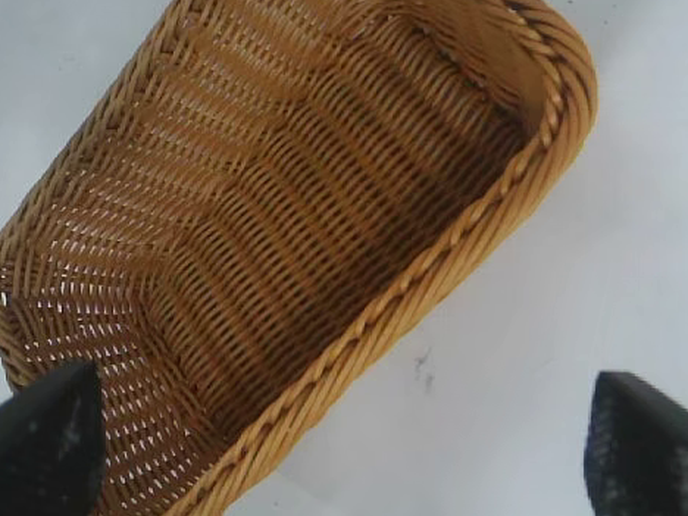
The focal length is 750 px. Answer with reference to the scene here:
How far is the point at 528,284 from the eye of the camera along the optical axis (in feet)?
1.039

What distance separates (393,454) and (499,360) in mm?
65

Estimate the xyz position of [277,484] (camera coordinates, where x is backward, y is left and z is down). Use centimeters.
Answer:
(-36.8, 3.2, 10.8)

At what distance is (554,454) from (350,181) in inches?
5.99

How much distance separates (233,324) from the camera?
0.391 metres

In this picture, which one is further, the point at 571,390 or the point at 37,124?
the point at 37,124

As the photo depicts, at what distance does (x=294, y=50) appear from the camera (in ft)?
1.199

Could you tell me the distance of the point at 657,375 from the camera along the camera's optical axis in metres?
0.286

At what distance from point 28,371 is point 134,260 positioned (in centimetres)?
8.3

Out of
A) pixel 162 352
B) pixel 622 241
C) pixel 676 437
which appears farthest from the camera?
pixel 162 352

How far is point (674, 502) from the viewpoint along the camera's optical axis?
0.318 ft

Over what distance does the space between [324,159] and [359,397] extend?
11.7 centimetres

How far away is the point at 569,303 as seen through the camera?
30.7 cm

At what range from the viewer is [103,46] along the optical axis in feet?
1.576

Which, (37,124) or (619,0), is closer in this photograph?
(619,0)

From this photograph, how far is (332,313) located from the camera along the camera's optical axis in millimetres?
359

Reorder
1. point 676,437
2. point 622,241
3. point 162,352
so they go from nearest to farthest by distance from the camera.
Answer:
point 676,437 → point 622,241 → point 162,352

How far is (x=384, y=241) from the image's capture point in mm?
350

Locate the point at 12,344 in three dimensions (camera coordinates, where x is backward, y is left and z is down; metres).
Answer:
(-0.351, 0.152, 0.040)

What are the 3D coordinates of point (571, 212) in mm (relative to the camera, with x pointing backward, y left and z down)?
(-311, -94, -19)

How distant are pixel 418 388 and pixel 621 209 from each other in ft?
0.378

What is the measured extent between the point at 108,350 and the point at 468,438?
0.186 m

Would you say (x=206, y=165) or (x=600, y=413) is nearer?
(x=600, y=413)
